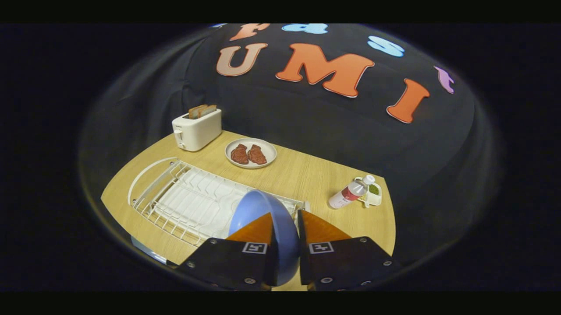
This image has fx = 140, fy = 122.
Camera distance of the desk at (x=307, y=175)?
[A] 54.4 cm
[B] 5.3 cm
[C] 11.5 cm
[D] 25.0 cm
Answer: A
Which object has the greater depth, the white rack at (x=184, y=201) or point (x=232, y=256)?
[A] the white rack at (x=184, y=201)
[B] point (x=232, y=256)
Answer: A
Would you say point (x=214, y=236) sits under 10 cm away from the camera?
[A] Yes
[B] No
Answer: B
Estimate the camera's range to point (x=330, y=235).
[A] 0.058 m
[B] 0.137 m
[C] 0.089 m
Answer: C
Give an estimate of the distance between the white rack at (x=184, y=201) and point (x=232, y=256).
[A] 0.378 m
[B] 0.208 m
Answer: A
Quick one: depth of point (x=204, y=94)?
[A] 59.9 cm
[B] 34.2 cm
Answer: A
